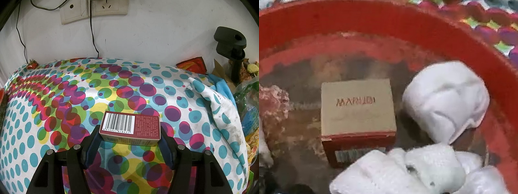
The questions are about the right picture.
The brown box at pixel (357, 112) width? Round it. 4 cm.
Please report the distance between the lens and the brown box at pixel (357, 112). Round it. 16 cm.
